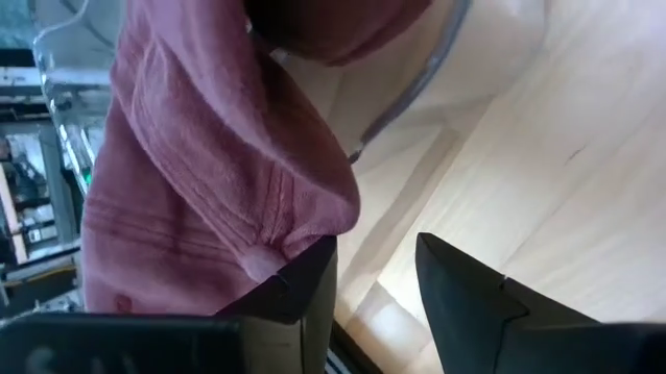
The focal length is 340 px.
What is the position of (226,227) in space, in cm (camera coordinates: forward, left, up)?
(11.7, 3.7, -1.4)

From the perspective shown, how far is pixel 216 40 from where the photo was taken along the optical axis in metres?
0.093

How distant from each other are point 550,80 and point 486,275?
3.93 inches

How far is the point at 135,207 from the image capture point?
0.434 feet

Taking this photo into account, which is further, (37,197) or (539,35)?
(37,197)

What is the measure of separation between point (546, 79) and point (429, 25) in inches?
2.25

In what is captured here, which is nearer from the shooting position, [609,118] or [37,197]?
[609,118]

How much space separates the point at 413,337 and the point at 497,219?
0.096 m

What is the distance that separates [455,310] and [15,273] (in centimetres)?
309.4

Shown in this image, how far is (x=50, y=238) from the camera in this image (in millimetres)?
2377

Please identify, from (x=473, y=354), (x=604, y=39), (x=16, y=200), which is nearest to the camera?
(x=473, y=354)

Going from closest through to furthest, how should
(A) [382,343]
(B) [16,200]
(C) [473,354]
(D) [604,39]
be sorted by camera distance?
1. (C) [473,354]
2. (D) [604,39]
3. (A) [382,343]
4. (B) [16,200]

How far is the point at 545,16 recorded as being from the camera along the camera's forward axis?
0.128 meters

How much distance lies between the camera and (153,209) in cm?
13.2

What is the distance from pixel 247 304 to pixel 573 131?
137 mm

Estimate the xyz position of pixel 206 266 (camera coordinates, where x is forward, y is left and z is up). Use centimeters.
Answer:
(13.2, 5.0, -3.1)

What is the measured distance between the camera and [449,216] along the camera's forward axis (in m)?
0.174

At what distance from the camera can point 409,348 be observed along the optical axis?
0.211 metres

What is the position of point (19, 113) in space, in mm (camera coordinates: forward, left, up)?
(2335, 2167, 512)

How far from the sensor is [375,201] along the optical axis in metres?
0.202

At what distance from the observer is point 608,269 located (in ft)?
0.439

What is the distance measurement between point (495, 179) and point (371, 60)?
0.290 ft

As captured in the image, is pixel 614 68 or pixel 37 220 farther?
pixel 37 220
